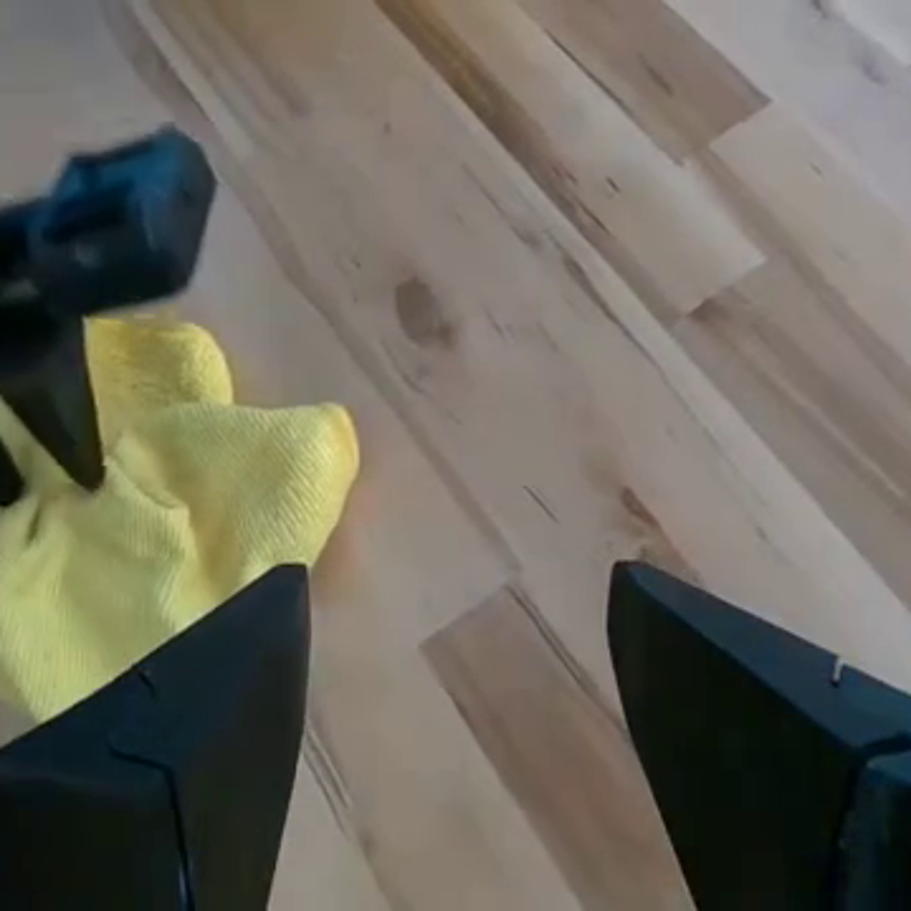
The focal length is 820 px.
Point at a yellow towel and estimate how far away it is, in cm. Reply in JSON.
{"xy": [49, 585], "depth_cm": 27.5}
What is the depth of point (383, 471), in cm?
29.6
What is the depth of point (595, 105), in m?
0.32
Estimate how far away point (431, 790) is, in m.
0.26
